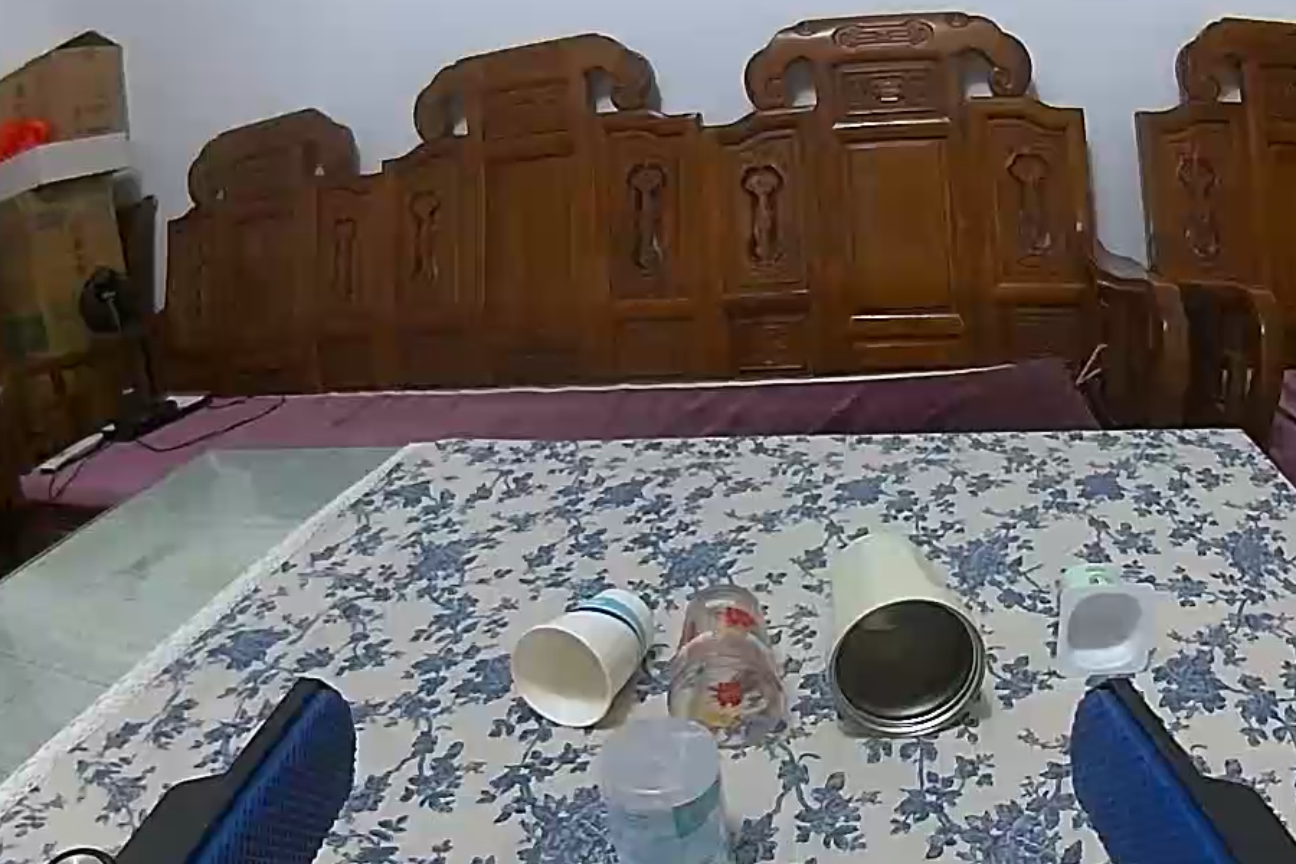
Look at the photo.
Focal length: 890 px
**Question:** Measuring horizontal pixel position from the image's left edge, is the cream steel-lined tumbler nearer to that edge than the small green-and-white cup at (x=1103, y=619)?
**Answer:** yes

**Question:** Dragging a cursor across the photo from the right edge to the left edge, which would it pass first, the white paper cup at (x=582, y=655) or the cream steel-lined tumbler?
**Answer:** the cream steel-lined tumbler

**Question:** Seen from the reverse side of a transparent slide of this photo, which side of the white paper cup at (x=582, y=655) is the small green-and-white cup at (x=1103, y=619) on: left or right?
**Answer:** left

